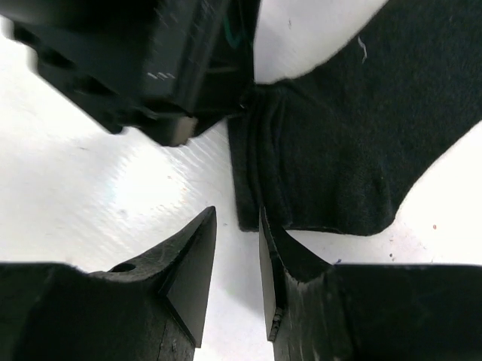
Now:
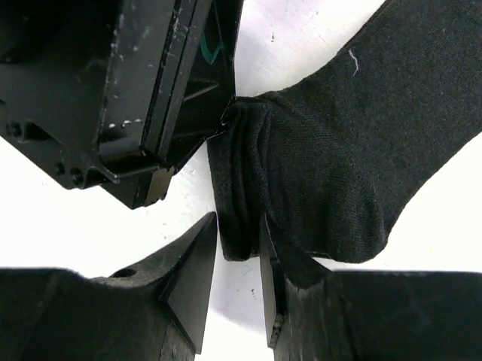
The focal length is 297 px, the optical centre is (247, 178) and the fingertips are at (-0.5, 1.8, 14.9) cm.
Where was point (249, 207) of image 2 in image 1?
[262, 182]
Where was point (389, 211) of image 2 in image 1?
[397, 189]
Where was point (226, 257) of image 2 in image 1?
[240, 228]
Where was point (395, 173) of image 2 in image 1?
[402, 153]
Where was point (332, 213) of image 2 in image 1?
[341, 190]
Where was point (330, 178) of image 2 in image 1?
[339, 157]
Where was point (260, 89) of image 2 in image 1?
[277, 77]
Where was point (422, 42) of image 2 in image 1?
[429, 30]
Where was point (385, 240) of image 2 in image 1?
[393, 216]
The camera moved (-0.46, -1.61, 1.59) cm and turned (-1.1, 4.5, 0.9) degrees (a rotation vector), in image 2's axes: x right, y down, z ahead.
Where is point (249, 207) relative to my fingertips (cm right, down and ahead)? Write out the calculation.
Match in image 1: (262, 182)
Lens distortion: small
Without the rotation = (262, 182) rotated by (1.1, -4.5, -0.9) degrees = (239, 176)
Disparity in y = 176 − 207 = -31 px
Pixels from centre = 176 − 178 = -2 px
Depth = (focal length × move down − pixels from centre × move ahead) / disparity = (297 × (-1.61) − (-2) × 1.59) / (-31) = (-478.17 − (-3.18)) / (-31) = -474.99 / (-31) = 15.3 cm
Right of the camera = (x − centre x) × depth / focal length = (249 − 247) × 15.3 / 297 = 0.1 cm
Down from the camera = (y − centre y) × depth / focal length = (207 − 178) × 15.3 / 297 = 1.5 cm
From the fingertips = (right, down, depth) − fingertips = (0.1, 1.5, 15.3) − (-0.5, 1.8, 14.9) = (0.6, -0.3, 0.4) cm
If I closed now, would that point be between the fingertips? maybe
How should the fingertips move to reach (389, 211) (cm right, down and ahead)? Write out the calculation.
Match in image 1: (397, 189)
Lens distortion: small
Without the rotation = (397, 189) rotated by (1.1, -4.5, -0.9) degrees = (369, 181)
Disparity in y = 181 − 211 = -30 px
Pixels from centre = 181 − 178 = 3 px
Depth = (focal length × move down − pixels from centre × move ahead) / disparity = (297 × (-1.61) − 3 × 1.59) / (-30) = (-478.17 − 4.77) / (-30) = -482.94 / (-30) = 16.1 cm
Right of the camera = (x − centre x) × depth / focal length = (389 − 247) × 16.1 / 297 = 7.7 cm
Down from the camera = (y − centre y) × depth / focal length = (211 − 178) × 16.1 / 297 = 1.8 cm
From the fingertips = (right, down, depth) − fingertips = (7.7, 1.8, 16.1) − (-0.5, 1.8, 14.9) = (8.2, 0.0, 1.2) cm
If I closed now, would that point be between the fingertips? no
